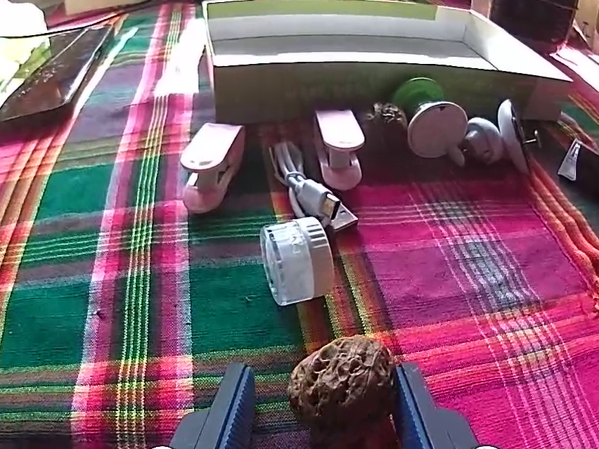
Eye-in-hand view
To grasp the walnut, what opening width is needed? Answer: ~3.1 cm
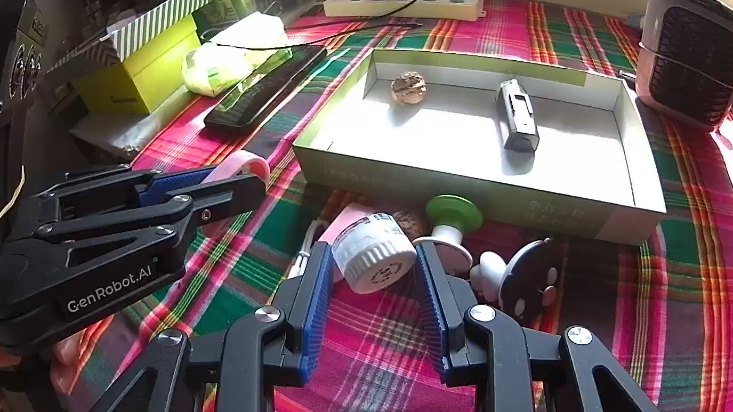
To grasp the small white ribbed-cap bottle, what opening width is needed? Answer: ~2.6 cm
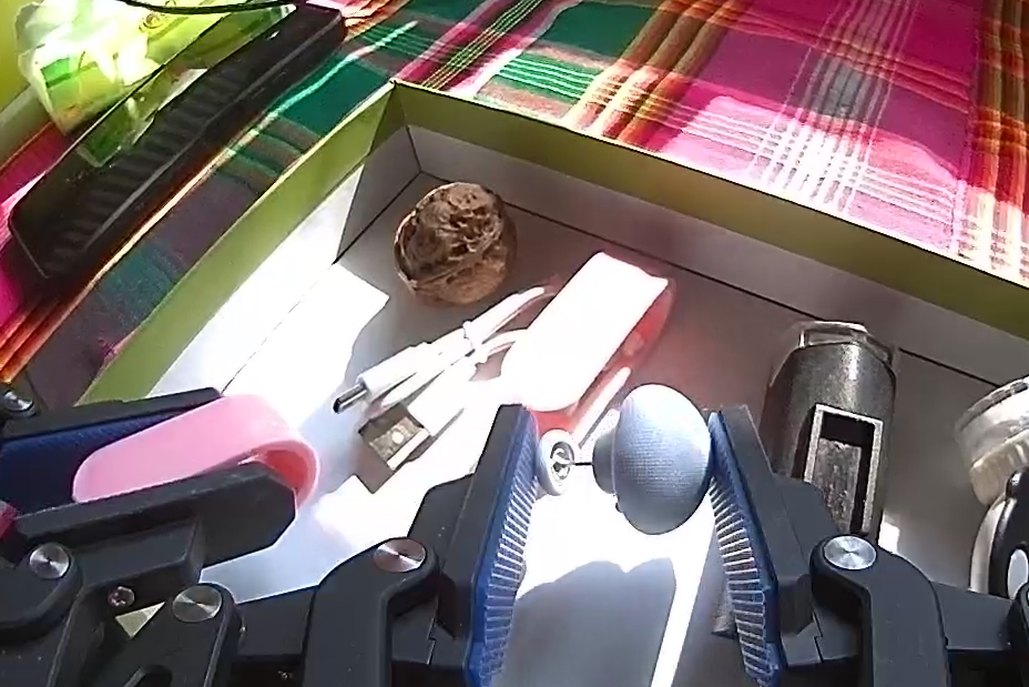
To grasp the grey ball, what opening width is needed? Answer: ~2.1 cm
